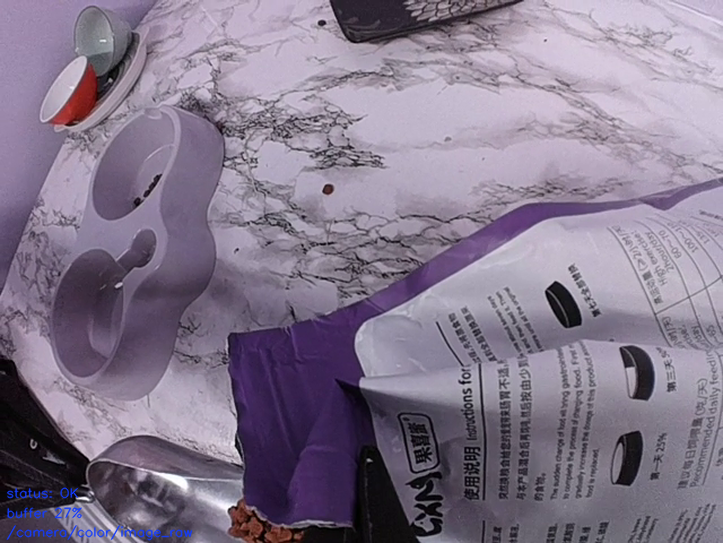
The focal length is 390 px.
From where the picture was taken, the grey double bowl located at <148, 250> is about 31.3 centimetres away.
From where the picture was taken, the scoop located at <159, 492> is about 13.2 centimetres away.
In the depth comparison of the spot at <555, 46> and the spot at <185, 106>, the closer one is the spot at <555, 46>.
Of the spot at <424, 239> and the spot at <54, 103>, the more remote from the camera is the spot at <54, 103>.
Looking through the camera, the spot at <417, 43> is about 33.4 centimetres away.
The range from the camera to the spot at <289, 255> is 31.0 centimetres.
